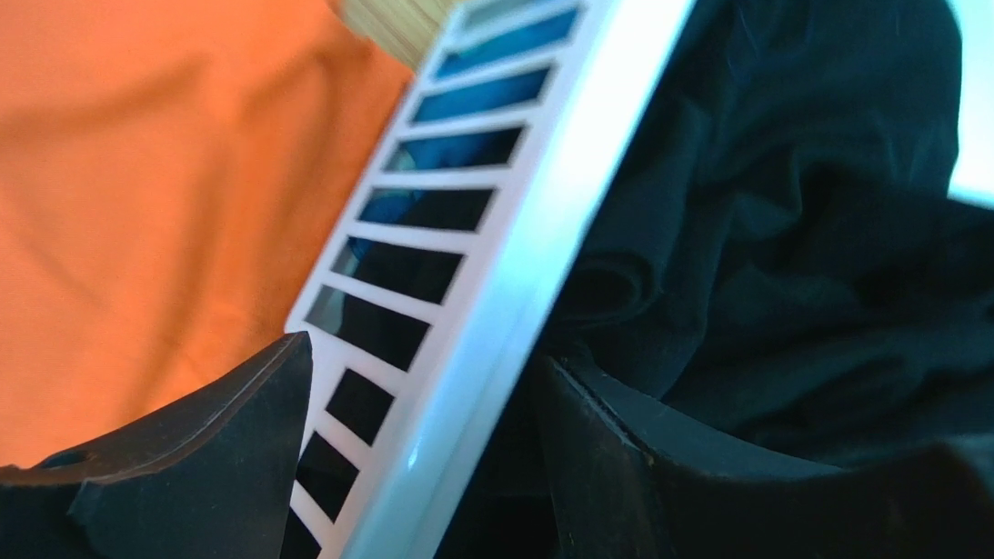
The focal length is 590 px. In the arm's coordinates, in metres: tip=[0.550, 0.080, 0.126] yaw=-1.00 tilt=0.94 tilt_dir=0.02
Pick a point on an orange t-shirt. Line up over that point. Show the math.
Orange t-shirt: pixel (121, 108)
Spot straight below the gripper: (270, 298)
Offset right in the image ≈ -0.049 m
Offset up in the image ≈ 0.070 m
Image right, in the arm's axes = (cos(yaw), sin(yaw)) = (cos(-1.00), sin(-1.00)) = (0.540, -0.841)
Image up, in the arm's axes = (-sin(yaw), cos(yaw)) = (0.841, 0.540)
Move = offset right · image right + offset up · image up = -0.049 · (0.540, -0.841) + 0.070 · (0.841, 0.540) = (0.032, 0.079) m
New position = tip + move = (0.550, 0.080) + (0.032, 0.079) = (0.582, 0.159) m
Length of the move = √(0.032² + 0.079²) = 0.085 m
Lined up before moving (within 0.02 m)? 0.085 ≥ 0.02, so no
